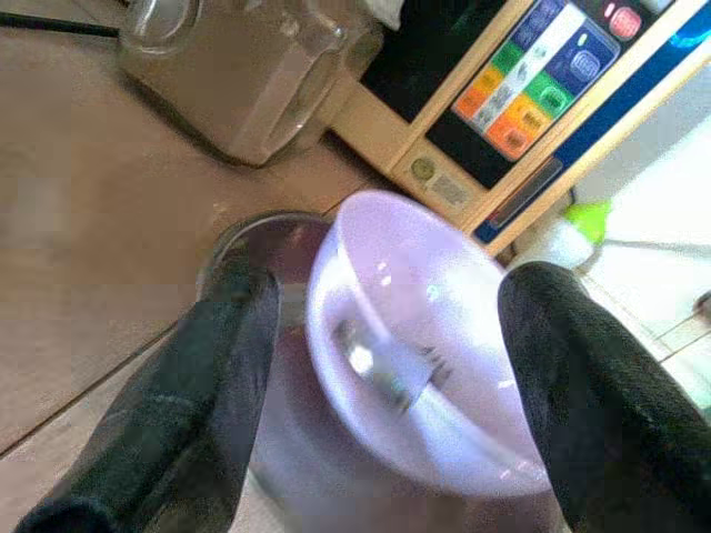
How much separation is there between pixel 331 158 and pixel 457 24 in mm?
141

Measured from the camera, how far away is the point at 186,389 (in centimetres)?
6.0

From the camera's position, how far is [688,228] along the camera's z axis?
1.611 feet

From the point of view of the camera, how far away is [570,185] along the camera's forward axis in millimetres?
358

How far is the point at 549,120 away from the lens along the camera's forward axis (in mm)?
336

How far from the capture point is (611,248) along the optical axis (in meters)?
0.523

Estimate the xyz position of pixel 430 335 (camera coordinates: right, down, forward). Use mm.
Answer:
(39, 37, 239)

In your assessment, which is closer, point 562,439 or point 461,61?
point 562,439

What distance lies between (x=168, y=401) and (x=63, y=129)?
0.213 m

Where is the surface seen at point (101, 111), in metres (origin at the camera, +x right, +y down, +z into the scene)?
(-0.140, -0.085, 0.242)

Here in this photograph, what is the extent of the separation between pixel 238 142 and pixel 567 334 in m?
0.231

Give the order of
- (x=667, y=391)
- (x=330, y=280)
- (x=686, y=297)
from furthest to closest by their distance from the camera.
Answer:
(x=686, y=297), (x=330, y=280), (x=667, y=391)

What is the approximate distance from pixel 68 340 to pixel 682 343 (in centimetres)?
64.2

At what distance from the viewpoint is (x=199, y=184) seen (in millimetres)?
252

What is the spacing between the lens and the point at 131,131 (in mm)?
247

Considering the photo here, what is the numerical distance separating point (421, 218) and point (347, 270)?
10.7 cm

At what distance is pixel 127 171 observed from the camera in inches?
8.72

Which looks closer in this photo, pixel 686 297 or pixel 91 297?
pixel 91 297

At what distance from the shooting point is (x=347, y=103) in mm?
371

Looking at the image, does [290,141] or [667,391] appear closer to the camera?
[667,391]

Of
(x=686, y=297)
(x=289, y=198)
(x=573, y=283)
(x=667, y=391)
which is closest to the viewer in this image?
(x=667, y=391)

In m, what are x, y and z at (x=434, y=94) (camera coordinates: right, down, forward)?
(0.060, -0.136, 0.350)

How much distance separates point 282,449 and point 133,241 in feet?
0.357
